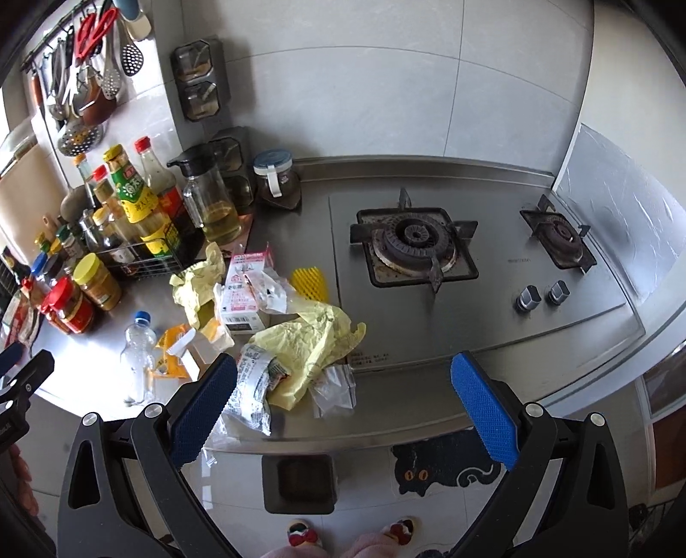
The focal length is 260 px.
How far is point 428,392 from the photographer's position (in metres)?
0.309

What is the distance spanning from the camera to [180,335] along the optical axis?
1.074ft

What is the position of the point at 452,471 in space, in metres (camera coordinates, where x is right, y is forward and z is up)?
(0.465, 0.823, -0.794)

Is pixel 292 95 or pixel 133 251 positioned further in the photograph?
pixel 292 95

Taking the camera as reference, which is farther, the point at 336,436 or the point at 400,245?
the point at 400,245

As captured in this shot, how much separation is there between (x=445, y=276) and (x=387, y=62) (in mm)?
467

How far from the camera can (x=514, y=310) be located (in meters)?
0.370

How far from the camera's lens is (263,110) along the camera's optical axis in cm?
47.9

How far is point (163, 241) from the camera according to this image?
38.5 cm

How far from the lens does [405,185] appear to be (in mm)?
594

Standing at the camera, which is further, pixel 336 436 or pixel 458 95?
pixel 458 95

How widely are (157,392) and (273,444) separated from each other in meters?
0.199

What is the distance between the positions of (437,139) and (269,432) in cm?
70.0

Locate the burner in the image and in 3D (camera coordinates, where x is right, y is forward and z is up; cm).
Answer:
[413,242], at (12.3, 43.9, 6.8)

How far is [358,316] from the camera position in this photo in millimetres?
372

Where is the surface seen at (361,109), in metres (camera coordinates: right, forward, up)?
(0.043, 0.505, 0.390)

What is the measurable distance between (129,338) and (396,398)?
1.318ft

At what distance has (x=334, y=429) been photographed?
28.5 cm
